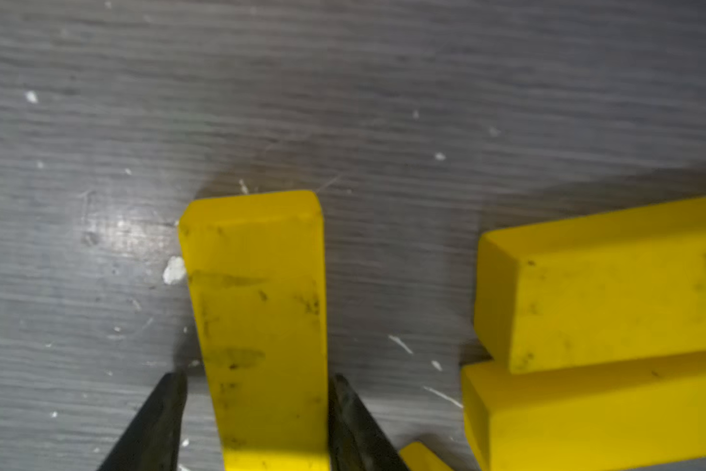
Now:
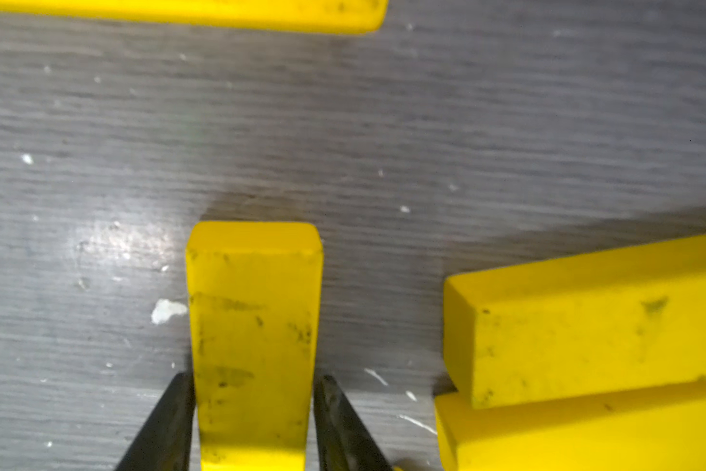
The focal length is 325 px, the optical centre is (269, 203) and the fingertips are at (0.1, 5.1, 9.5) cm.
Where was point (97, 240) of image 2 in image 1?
[106, 190]
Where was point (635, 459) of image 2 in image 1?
[681, 432]
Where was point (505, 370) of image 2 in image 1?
[548, 330]
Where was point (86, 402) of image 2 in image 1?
[93, 369]
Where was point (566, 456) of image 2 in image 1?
[608, 426]
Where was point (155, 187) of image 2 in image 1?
[169, 130]
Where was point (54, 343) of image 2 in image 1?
[60, 305]
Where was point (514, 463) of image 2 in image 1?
[551, 434]
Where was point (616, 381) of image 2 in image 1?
[668, 344]
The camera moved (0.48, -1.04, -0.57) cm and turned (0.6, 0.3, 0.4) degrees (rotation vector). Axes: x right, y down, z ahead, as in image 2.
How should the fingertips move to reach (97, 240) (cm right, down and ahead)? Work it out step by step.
Same point in image 1: (106, 190)
Lens distortion: small
With the camera's turn undone = (106, 190) rotated by (-0.6, -0.3, -0.4) degrees = (104, 195)
Shift in y = 195 - 240 = -45 px
Pixels from centre = 195 - 203 = -8 px
Depth = (focal length × move down - pixels from centre × move ahead) / shift = (325 × (-1.04) - (-8) × (-0.57)) / (-45) = (-338 - 4.56) / (-45) = -342.56 / (-45) = 7.6 cm
Right of the camera = (x - centre x) × depth / focal length = (97 - 269) × 7.6 / 325 = -4.0 cm
Down from the camera = (y - centre y) × depth / focal length = (240 - 203) × 7.6 / 325 = 0.9 cm
Offset = (right, down, depth) - fingertips = (-4.0, 0.9, 7.6) - (0.1, 5.1, 9.5) = (-4.1, -4.2, -1.9) cm
Would the fingertips close on that exact spot? no
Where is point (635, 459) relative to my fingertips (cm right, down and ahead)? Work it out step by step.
Same point in image 1: (681, 432)
Lens distortion: small
With the camera's turn undone = (681, 432) rotated by (-0.6, -0.3, -0.4) degrees = (681, 433)
Shift in x = 681 - 635 = 46 px
Pixels from centre = 681 - 269 = 412 px
Depth = (focal length × move right - pixels from centre × move ahead) / shift = (325 × 0.48 - 412 × (-0.57)) / 46 = (156 - (-234.84)) / 46 = 390.84 / 46 = 8.5 cm
Right of the camera ≈ 9.6 cm
Down from the camera ≈ 6.3 cm
Offset = (right, down, depth) - fingertips = (9.6, 6.3, 8.5) - (0.1, 5.1, 9.5) = (9.5, 1.2, -1.0) cm
Would the fingertips close on that exact spot? no
